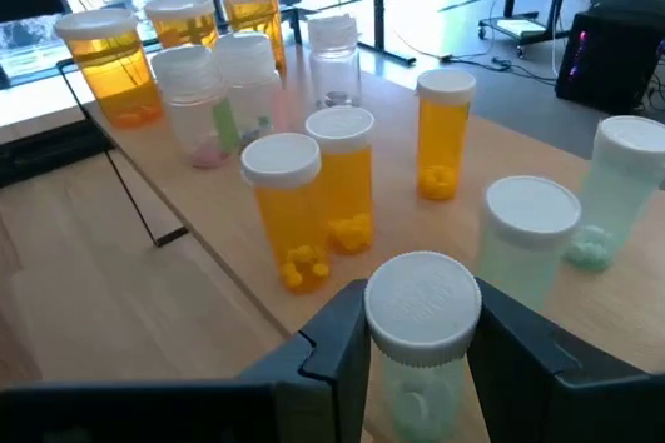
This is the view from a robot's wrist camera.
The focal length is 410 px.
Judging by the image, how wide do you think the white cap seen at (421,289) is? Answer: 2.4 cm
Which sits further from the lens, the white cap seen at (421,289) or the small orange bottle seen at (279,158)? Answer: the small orange bottle
